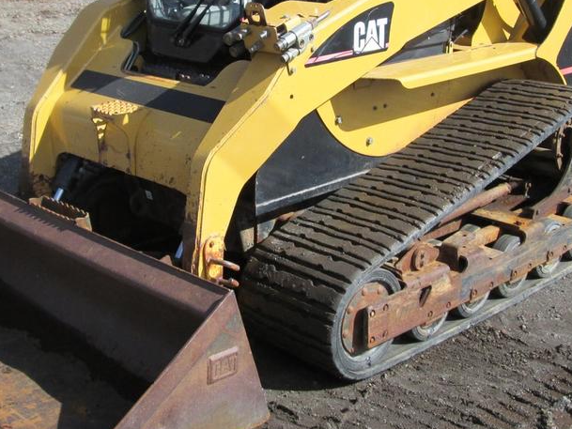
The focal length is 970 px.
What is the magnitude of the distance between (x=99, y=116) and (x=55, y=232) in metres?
0.61

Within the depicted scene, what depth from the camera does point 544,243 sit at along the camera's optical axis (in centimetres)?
473

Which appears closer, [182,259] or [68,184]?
[182,259]

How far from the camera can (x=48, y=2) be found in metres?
13.6

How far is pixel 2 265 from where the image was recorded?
14.3 feet

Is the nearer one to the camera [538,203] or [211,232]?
[211,232]

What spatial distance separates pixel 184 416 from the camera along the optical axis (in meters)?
3.22

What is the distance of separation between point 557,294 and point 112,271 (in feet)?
7.78

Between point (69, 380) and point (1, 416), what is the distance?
321mm

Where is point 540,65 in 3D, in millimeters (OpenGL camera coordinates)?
(1346, 794, -5191)

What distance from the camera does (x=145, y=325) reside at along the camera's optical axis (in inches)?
143

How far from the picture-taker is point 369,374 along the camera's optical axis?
392 centimetres

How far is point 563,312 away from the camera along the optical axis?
15.3 ft

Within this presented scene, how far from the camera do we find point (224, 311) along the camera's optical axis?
320 centimetres

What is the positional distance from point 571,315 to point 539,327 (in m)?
0.22

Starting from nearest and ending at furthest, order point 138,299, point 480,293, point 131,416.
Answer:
point 131,416 < point 138,299 < point 480,293

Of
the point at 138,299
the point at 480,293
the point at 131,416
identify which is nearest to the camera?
the point at 131,416

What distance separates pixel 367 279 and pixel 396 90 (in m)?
1.06

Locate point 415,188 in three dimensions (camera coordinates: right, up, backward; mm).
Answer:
(547, 114, -4160)

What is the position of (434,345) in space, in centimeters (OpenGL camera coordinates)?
(63, -56, -424)

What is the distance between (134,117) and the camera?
4133 millimetres

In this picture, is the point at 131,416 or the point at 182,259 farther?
the point at 182,259

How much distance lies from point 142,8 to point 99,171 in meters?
0.88
